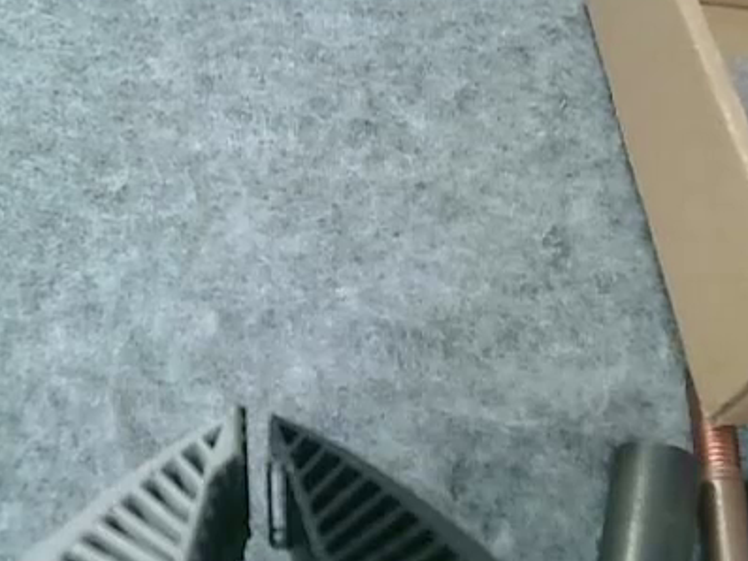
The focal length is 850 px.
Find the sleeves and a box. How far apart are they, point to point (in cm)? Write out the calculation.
Sleeves: pixel (647, 526), depth: about 16.1 cm
Box: pixel (724, 228), depth: about 17.5 cm
Offset in the image plane: about 6.1 cm
Depth offset = 17.5 - 16.1 = 1.4 cm
Distance = sqrt(offset in the image plane^2 + depth offset^2) = sqrt(6.1^2 + 1.4^2) = 6.3 cm
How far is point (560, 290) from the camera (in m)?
0.20
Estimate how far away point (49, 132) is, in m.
0.20
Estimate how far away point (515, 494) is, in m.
0.18
